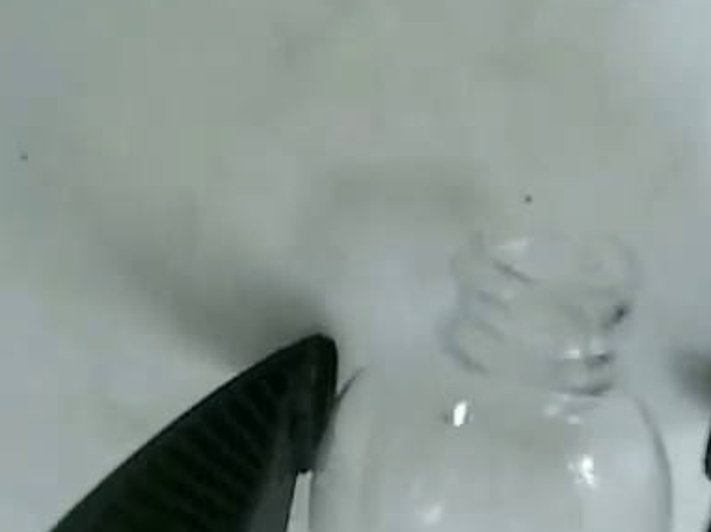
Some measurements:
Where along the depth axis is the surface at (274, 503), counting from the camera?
Around 11.1 centimeters.
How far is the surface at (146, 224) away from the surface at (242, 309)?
Around 1.9 centimeters.
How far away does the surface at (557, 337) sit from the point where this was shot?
Around 12.8 centimeters.
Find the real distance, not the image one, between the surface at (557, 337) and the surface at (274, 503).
Around 5.0 centimeters.
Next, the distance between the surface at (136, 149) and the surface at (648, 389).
Around 8.6 centimeters.
